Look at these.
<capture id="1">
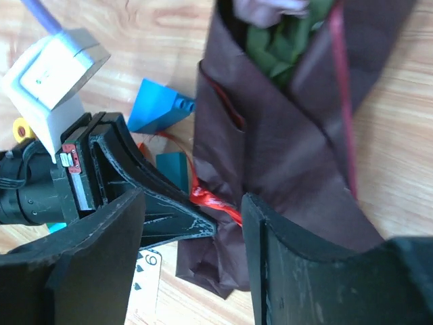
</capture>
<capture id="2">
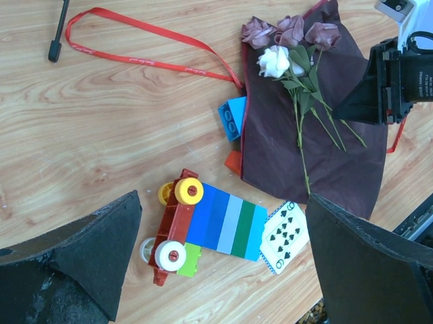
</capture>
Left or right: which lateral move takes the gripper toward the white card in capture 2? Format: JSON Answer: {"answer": "right"}
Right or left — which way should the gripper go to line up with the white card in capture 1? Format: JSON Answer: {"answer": "left"}
